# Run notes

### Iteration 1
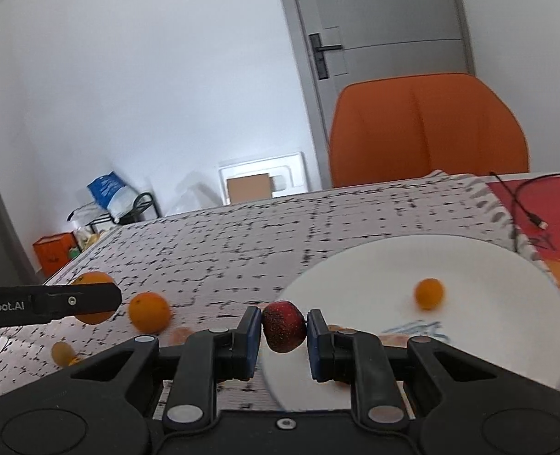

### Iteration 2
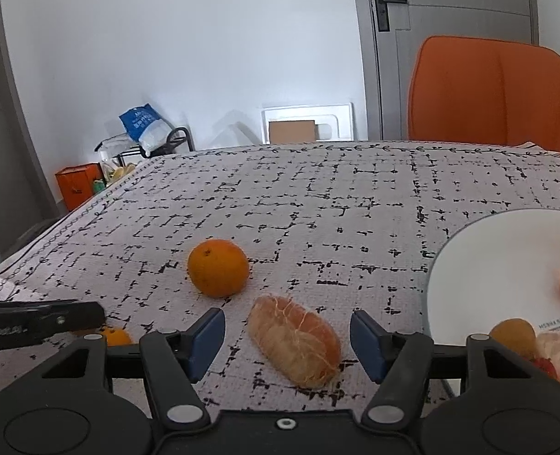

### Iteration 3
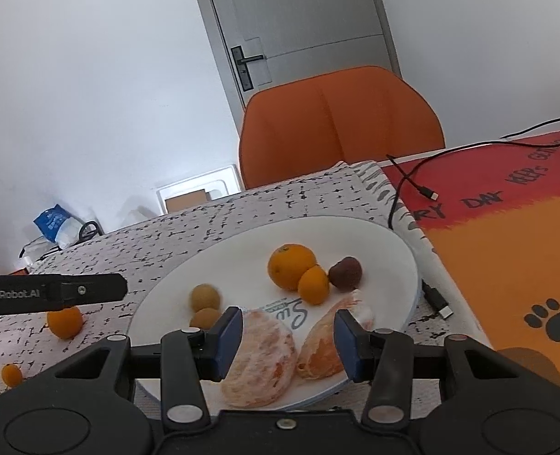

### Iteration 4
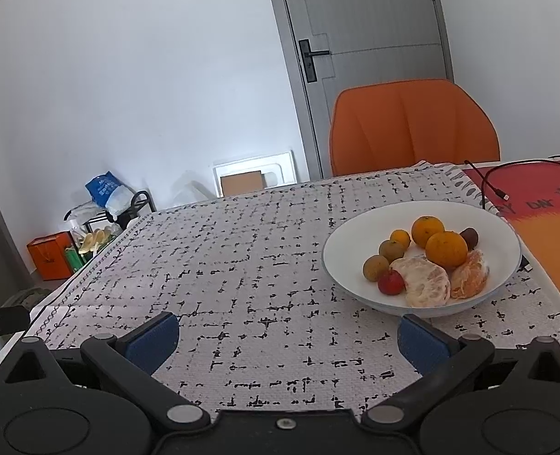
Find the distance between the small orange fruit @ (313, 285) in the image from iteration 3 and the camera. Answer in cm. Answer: roughly 24.0 centimetres
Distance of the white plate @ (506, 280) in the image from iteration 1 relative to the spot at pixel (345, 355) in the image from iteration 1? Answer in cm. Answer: roughly 19.3 centimetres
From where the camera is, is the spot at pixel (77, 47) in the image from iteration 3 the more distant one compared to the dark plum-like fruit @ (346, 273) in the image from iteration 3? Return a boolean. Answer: true
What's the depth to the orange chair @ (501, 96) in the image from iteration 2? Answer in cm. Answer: roughly 57.8 centimetres
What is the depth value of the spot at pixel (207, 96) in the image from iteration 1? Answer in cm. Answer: roughly 169.1 centimetres
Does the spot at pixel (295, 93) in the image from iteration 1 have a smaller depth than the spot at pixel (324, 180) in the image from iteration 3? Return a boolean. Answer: false
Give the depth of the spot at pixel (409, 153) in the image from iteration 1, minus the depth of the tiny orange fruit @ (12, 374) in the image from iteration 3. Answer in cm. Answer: 48.7 centimetres
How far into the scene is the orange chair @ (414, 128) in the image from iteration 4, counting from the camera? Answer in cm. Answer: roughly 85.8 centimetres
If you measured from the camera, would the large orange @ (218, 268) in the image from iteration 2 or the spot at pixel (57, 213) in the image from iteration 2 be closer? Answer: the large orange @ (218, 268) in the image from iteration 2
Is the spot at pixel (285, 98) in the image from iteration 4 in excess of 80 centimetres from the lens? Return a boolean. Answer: true
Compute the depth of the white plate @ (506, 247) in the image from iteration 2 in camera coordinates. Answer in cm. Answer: roughly 18.7 centimetres
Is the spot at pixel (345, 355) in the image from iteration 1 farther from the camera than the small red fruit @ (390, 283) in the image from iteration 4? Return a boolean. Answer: false
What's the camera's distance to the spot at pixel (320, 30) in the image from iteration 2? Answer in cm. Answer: roughly 141.4 centimetres
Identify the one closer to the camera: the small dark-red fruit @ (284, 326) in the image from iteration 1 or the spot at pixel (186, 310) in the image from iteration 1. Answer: the small dark-red fruit @ (284, 326) in the image from iteration 1
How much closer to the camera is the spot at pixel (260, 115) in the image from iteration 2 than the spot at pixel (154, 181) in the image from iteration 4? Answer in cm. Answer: 30.1 centimetres
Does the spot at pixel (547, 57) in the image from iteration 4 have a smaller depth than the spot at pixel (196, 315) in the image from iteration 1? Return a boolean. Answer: false
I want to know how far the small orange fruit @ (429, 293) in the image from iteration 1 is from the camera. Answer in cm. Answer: roughly 23.4 centimetres
